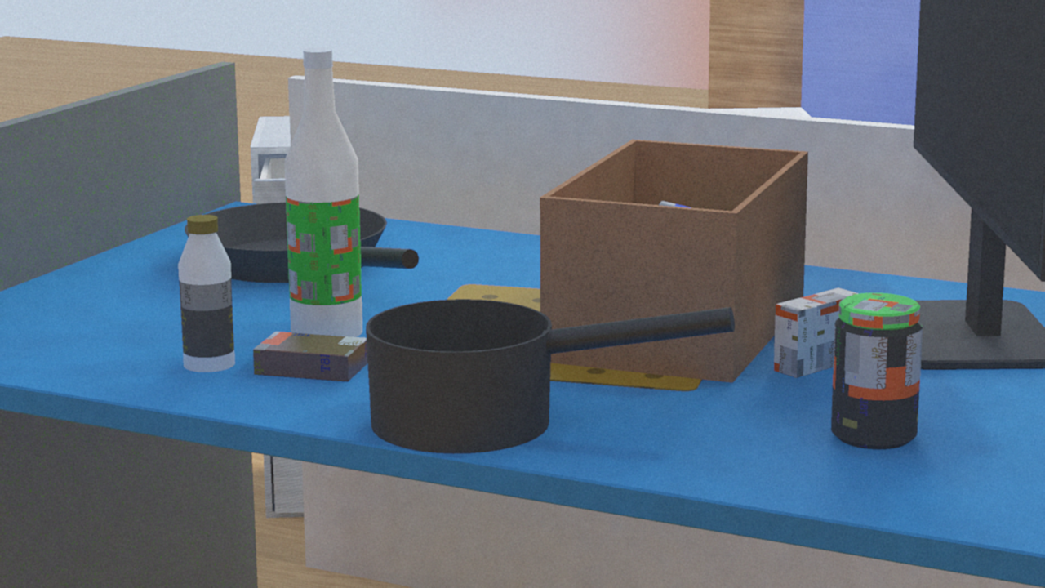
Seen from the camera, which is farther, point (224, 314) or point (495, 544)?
point (495, 544)

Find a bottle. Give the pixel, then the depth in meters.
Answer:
(206,299), 2.049 meters

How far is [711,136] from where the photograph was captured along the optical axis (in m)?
2.65

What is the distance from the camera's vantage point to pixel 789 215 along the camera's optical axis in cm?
218.5

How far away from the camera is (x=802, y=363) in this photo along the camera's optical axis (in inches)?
80.33

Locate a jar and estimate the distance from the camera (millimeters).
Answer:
(876,371), 1819 millimeters

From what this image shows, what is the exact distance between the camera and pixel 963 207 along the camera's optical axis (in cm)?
253.1

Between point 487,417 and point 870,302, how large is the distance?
35.5 centimetres

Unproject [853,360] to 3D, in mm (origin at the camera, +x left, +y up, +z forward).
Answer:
(-292, -59, 1826)

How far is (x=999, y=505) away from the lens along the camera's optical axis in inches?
67.48

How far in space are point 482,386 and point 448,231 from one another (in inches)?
31.92

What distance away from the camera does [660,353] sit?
2041 mm

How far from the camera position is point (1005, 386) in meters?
2.01

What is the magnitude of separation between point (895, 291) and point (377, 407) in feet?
2.40

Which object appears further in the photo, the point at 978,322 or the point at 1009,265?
the point at 1009,265

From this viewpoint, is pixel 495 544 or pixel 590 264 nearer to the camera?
pixel 590 264

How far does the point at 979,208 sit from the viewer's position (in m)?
2.08

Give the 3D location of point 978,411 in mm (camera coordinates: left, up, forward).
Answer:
(-427, -110, 1943)

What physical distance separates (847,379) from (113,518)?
3.719ft
